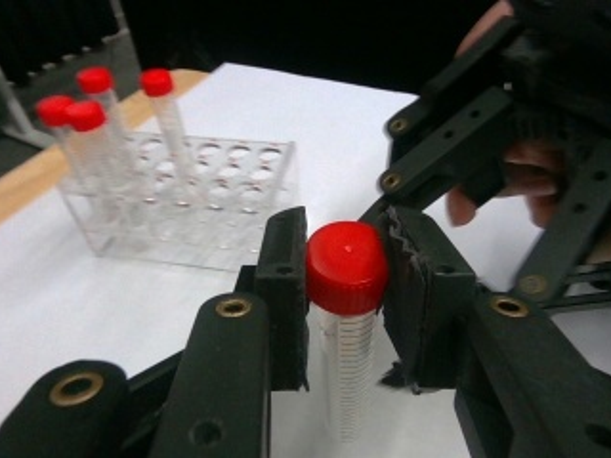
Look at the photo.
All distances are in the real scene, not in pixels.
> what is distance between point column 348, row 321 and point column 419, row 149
About 7.5 cm
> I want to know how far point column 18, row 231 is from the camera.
About 36.2 cm
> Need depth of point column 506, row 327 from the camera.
About 6.4 cm
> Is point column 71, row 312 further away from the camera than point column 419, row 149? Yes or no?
Yes
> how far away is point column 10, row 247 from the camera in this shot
About 34.8 cm
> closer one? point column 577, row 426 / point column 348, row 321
Point column 577, row 426
